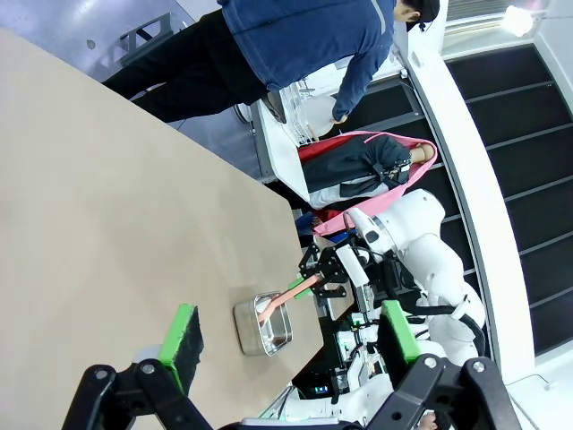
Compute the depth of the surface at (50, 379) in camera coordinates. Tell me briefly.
In camera coordinates, the surface at (50, 379) has a depth of 23.1 cm.
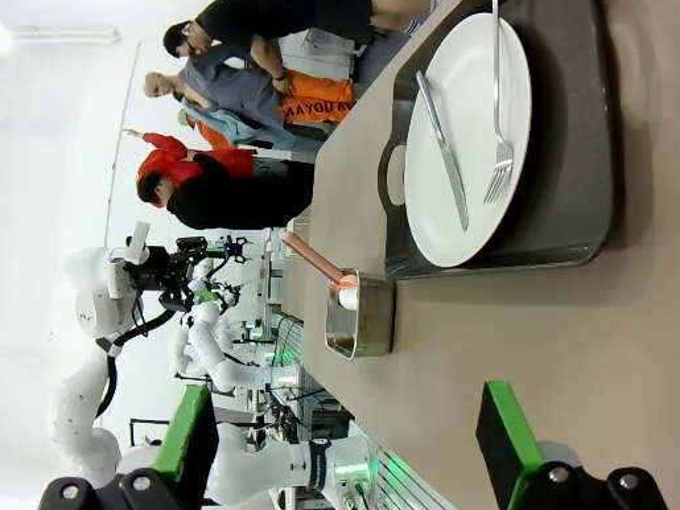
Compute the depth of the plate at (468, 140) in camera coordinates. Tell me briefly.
In camera coordinates, the plate at (468, 140) has a depth of 46.1 cm.
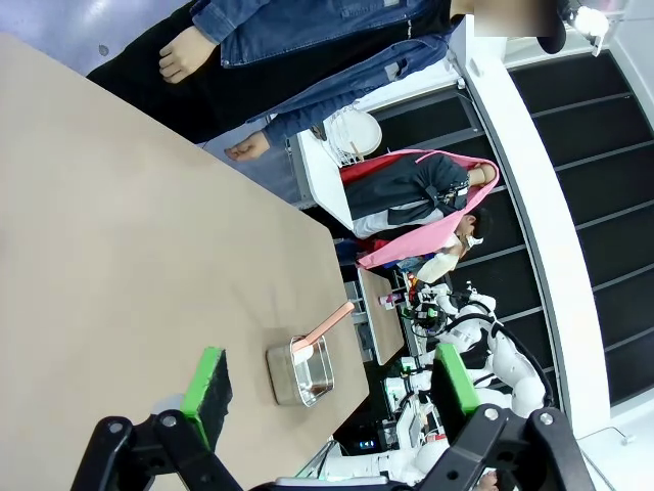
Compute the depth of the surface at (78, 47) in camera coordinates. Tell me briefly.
In camera coordinates, the surface at (78, 47) has a depth of 125.2 cm.
